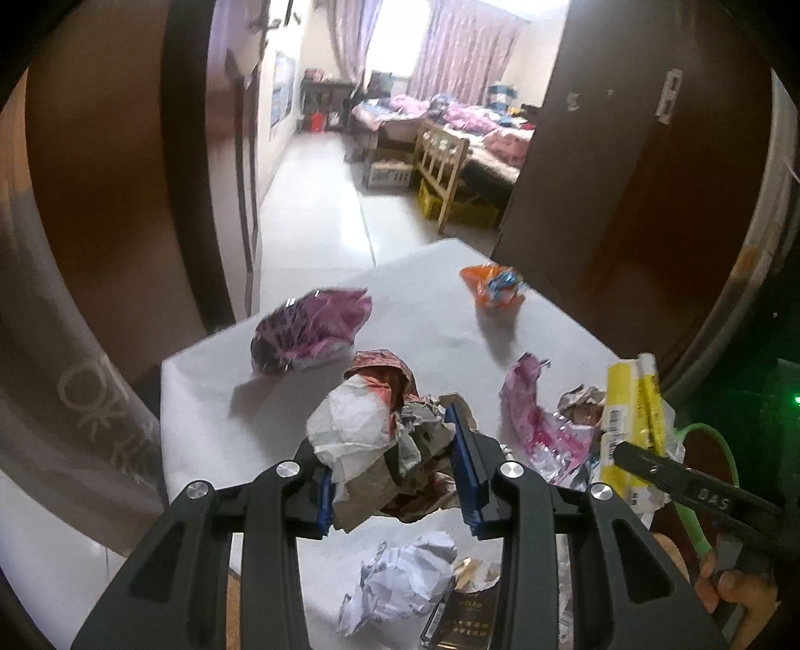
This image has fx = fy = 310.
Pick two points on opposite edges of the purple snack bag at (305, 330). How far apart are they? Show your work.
True size ≈ 13.8 cm
Endpoints: (250, 349), (371, 309)
Apparent size = √((371 - 250)² + (349 - 309)²) = 127 px
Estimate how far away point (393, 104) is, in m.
2.18
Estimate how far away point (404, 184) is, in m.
1.93
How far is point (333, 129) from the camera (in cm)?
343.0
